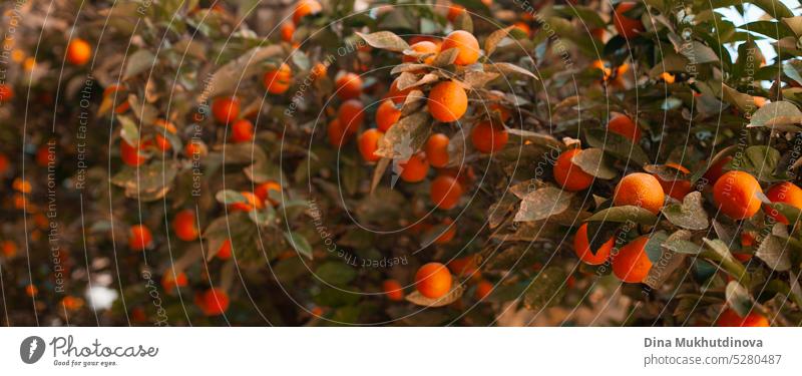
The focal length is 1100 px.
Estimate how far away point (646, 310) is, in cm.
168.0
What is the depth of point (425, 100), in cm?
152.2
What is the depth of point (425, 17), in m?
1.933
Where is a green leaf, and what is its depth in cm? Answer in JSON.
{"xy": [625, 215], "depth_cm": 134.7}
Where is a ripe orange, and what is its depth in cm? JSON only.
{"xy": [741, 321], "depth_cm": 146.4}
